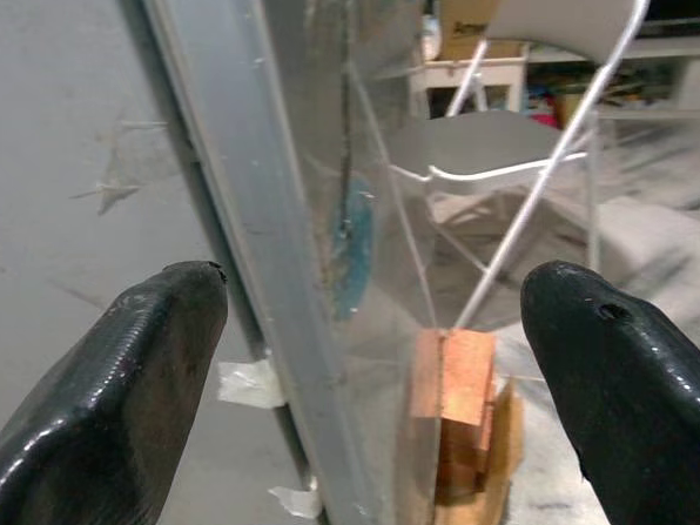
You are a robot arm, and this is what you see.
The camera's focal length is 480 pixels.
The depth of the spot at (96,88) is 204 mm.
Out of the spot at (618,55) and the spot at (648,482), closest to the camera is the spot at (648,482).
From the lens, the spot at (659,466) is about 64 mm away.
